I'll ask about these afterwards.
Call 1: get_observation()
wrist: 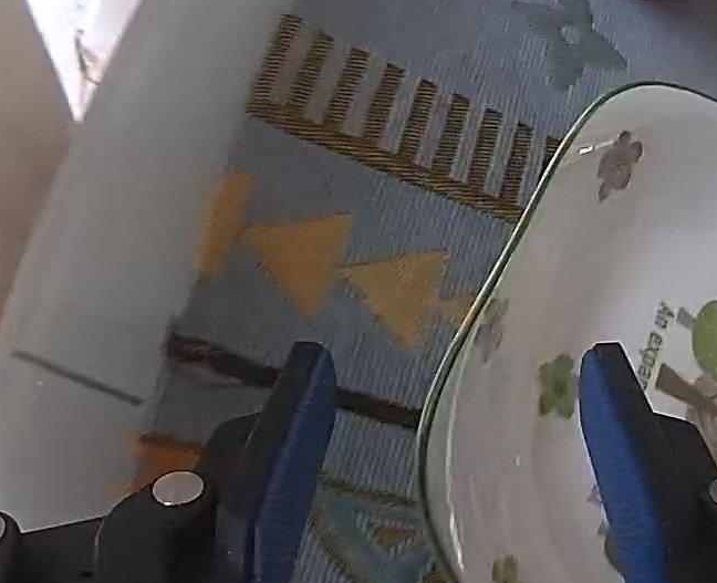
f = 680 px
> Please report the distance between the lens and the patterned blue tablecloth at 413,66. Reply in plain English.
It's about 17.6 cm away.
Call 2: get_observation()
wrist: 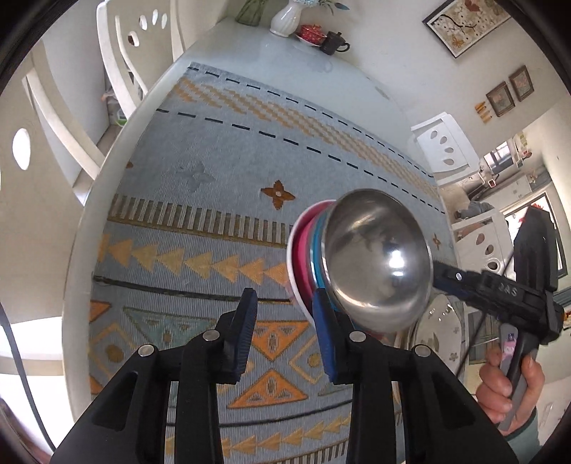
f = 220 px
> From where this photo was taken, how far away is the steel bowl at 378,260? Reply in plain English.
Depth: 18.3 cm.
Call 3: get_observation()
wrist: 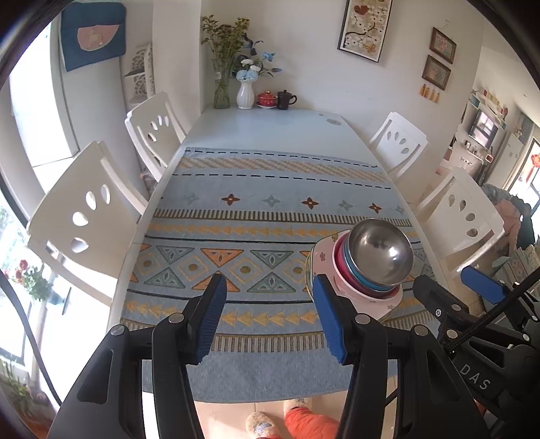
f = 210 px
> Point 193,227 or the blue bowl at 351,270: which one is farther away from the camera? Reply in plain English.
Point 193,227 is more distant.
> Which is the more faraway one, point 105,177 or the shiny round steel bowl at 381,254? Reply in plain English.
Point 105,177 is further.
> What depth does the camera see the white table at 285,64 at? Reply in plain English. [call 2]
Estimated at 43.0 cm.
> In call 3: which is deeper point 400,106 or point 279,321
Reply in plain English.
Point 400,106 is the farther one.
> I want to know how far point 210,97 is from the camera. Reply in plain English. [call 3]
93.5 cm from the camera.
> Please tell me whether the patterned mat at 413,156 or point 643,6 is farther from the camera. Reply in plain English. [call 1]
Point 643,6 is further away.
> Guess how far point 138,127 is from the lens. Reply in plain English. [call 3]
That's 58.5 cm.
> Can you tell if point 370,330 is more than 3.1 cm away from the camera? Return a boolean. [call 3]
true
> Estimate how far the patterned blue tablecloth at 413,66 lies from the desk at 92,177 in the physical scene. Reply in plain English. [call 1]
About 8.9 cm, straight-line.
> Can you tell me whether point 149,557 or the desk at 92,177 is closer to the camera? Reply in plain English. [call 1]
Point 149,557 is closer.
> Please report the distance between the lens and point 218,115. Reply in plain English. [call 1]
Around 15.7 cm.
